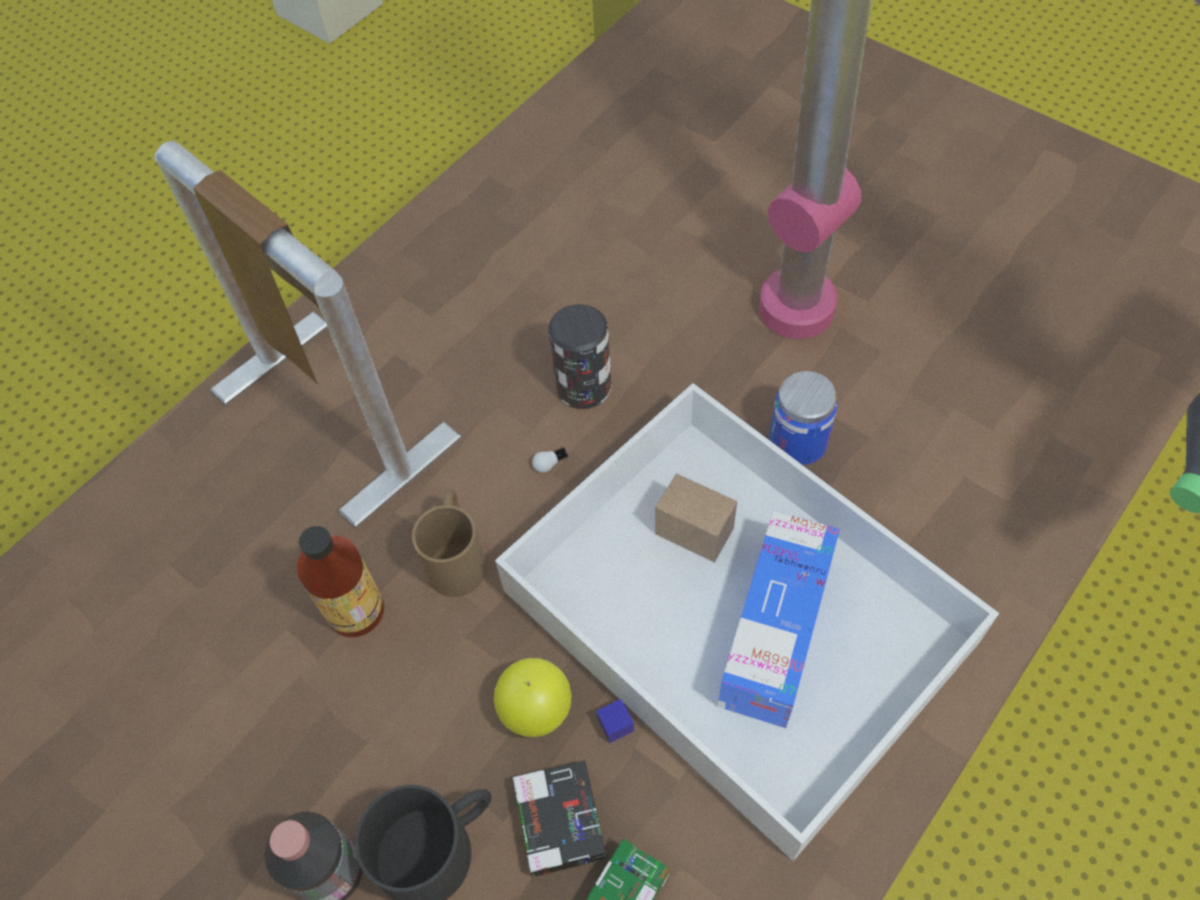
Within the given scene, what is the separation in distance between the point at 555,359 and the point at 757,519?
28.8 centimetres

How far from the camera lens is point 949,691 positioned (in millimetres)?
1115

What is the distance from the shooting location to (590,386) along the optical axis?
1.27 m

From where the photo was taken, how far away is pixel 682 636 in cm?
115.4

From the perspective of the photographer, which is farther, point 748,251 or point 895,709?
point 748,251

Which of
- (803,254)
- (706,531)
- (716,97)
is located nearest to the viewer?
(706,531)

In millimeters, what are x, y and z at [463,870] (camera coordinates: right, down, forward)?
(-126, 389, 1024)

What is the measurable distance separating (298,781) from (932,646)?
654mm

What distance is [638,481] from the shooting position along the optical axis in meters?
1.25

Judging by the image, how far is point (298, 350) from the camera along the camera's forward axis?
1141 millimetres

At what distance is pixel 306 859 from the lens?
3.096ft

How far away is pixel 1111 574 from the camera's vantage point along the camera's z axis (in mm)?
1844

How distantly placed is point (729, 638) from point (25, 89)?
232.0cm

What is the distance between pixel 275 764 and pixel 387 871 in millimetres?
162

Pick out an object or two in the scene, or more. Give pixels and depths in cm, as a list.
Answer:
- mug (417, 842): 105.6 cm

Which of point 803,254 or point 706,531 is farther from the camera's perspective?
point 803,254

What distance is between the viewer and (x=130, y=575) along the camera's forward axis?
4.010ft

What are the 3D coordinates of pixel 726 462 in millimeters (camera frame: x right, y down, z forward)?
(144, 14, 1261)
